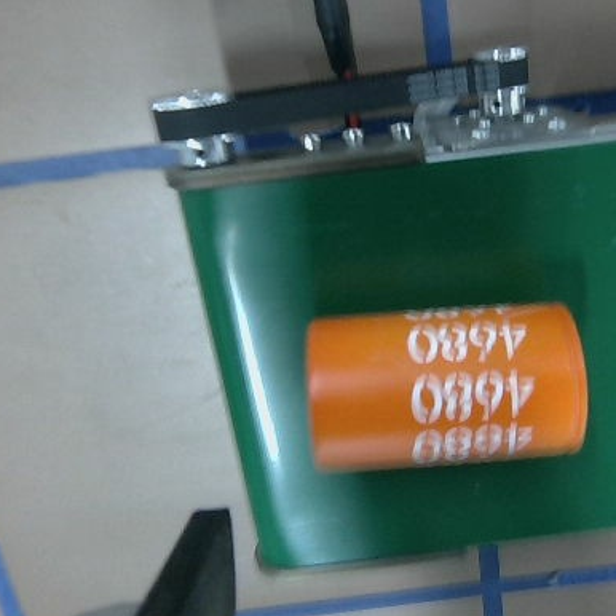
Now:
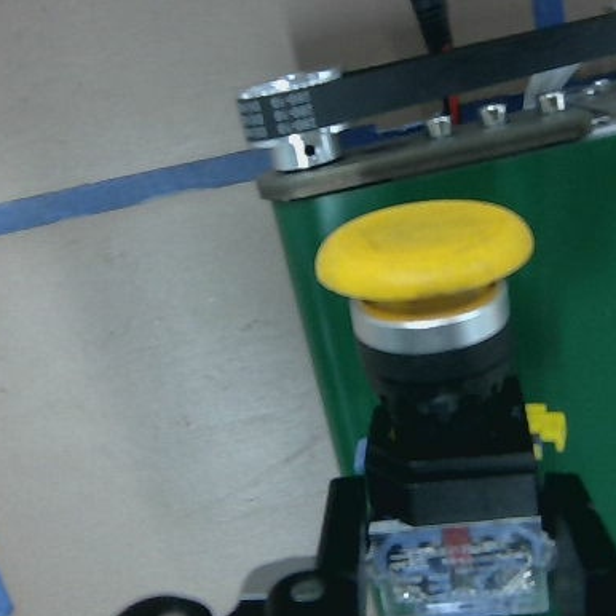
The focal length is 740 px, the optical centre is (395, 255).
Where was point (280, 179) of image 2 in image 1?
[180, 173]
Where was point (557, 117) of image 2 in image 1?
[403, 145]
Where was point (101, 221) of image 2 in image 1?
[61, 187]
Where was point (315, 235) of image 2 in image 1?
[209, 220]
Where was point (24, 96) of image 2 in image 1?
[4, 82]
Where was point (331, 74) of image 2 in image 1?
[222, 97]
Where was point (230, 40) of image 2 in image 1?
[173, 50]
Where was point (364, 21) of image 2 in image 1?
[284, 43]
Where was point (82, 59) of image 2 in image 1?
[51, 56]
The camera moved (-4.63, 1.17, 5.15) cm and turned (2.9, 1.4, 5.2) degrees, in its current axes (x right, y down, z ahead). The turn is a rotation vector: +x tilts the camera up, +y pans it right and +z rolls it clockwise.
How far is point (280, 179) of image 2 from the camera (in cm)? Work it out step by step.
Match in image 1: (180, 173)
Lens distortion: small
Corrected for the turn = (180, 173) rotated by (-2.9, -1.4, -5.2) degrees = (156, 231)
Parallax in x = 156 - 280 = -124 px
Pixels from centre = 156 - 395 = -239 px
Depth = (focal length * move right - pixels from centre * move ahead) / parallax = (740 * (-4.63) - (-239) * 5.15) / (-124) = (-3426.2 - (-1230.85)) / (-124) = -2195.35 / (-124) = 17.7 cm
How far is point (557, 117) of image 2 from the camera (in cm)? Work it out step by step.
Match in image 1: (403, 145)
Lens distortion: small
Corrected for the turn = (403, 145) rotated by (-2.9, -1.4, -5.2) degrees = (377, 184)
Parallax in x = 377 - 557 = -180 px
Pixels from centre = 377 - 395 = -18 px
Depth = (focal length * move right - pixels from centre * move ahead) / parallax = (740 * (-4.63) - (-18) * 5.15) / (-180) = (-3426.2 - (-92.7)) / (-180) = -3333.5 / (-180) = 18.5 cm
